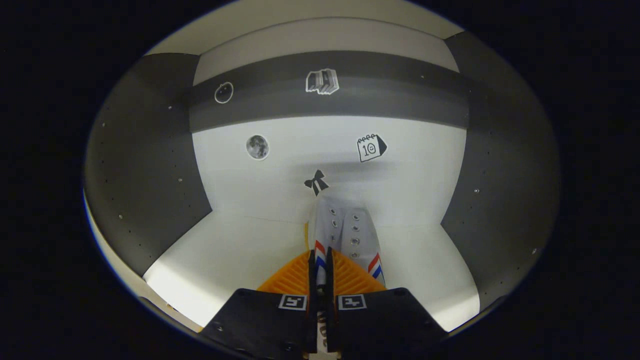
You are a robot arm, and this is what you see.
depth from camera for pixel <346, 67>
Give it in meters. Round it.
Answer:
0.16 m
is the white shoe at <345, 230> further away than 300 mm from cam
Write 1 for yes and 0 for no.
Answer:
0
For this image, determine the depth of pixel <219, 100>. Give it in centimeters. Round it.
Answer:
19 cm
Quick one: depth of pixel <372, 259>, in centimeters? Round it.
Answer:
14 cm
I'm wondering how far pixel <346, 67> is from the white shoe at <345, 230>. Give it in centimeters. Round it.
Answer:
24 cm
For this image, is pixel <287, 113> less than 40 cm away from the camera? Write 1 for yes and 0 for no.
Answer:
1
